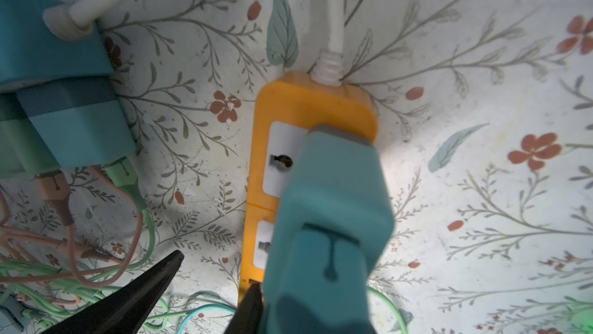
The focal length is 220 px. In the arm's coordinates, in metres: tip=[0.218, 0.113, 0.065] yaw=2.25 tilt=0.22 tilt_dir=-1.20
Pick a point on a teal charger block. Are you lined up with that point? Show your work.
Teal charger block: pixel (83, 56)
Spot straight below the gripper: (322, 218)
Offset right in the image ~ -0.123 m
Offset up in the image ~ 0.091 m
Image right, in the arm's axes = (cos(yaw), sin(yaw)) = (cos(2.25), sin(2.25)) = (-0.628, 0.778)
Image up, in the arm's axes = (-sin(yaw), cos(yaw)) = (-0.778, -0.628)
Move = offset right * image right + offset up * image up = -0.123 * (-0.628, 0.778) + 0.091 * (-0.778, -0.628) = (0.006, -0.153) m
Goal = tip + move = (0.218, 0.113) + (0.006, -0.153) = (0.224, -0.040) m
Length of the move = sqrt(0.006**2 + (-0.153)**2) = 0.153 m
Lined up (within 0.02 m)? 0.153 >= 0.02, so no
